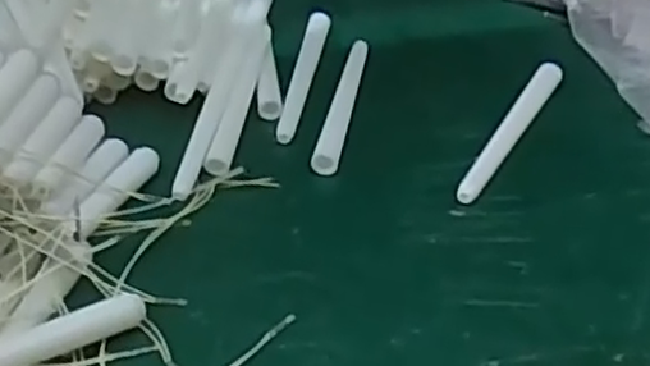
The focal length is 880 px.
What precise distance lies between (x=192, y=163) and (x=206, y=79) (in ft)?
0.23

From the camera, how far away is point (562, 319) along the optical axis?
1.590ft

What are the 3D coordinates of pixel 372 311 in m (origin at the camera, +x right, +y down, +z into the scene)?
(0.027, 0.071, 0.489)

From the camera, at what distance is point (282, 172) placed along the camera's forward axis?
0.59 meters

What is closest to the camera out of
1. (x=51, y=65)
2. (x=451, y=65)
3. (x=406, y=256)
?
(x=406, y=256)

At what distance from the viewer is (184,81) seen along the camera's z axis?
24.33 inches

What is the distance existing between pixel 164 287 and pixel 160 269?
0.01m

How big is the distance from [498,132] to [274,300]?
0.20 metres

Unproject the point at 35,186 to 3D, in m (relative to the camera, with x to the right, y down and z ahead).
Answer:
(-0.175, 0.002, 0.522)

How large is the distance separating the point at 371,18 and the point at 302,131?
15.5 cm

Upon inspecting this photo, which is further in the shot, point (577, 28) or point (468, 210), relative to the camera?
point (577, 28)

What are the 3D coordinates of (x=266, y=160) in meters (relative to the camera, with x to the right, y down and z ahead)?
(-0.040, -0.015, 0.596)

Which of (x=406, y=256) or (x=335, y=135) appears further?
(x=335, y=135)

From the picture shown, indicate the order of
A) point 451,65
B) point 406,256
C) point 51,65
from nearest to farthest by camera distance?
point 406,256, point 51,65, point 451,65

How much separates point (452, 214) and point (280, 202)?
4.29 inches

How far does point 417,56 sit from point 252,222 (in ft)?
0.69

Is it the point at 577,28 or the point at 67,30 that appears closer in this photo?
the point at 67,30

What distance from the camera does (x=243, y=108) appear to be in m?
0.63

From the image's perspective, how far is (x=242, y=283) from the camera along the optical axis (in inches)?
20.12

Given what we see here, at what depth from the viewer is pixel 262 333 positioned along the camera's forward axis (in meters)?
0.48

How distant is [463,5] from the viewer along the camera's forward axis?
0.74 m

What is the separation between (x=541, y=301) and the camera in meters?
0.49

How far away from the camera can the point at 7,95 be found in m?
0.54
